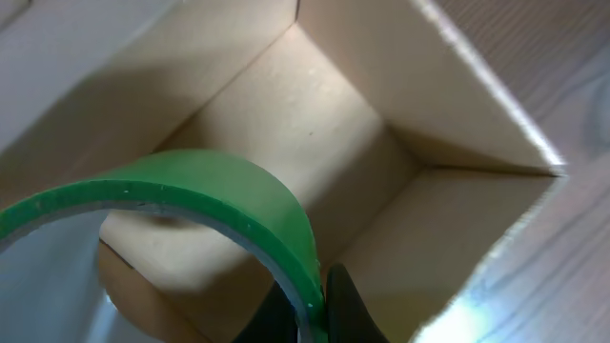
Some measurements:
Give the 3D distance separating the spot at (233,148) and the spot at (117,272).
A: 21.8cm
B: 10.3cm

B

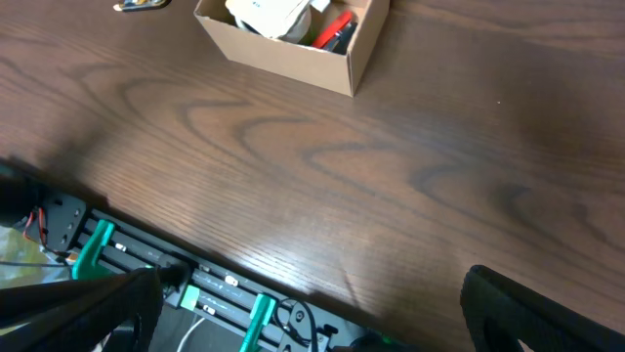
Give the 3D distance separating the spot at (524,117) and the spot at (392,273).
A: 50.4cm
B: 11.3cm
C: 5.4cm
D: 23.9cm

D

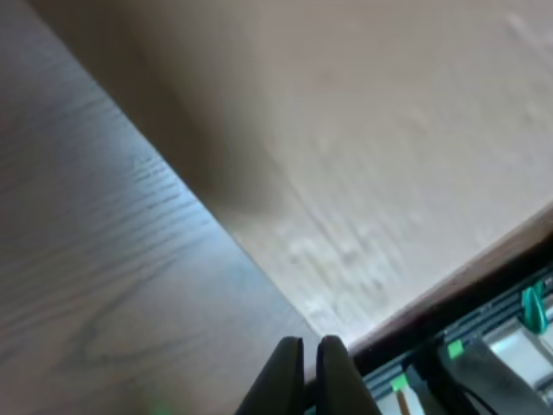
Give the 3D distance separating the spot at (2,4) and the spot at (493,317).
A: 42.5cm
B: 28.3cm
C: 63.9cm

A

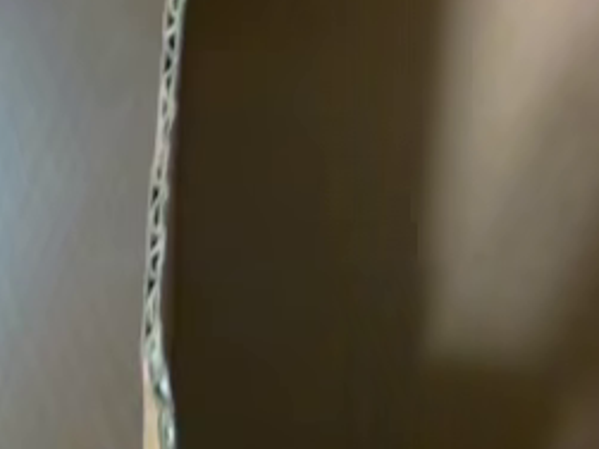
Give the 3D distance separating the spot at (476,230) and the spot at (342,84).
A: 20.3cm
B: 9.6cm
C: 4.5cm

C

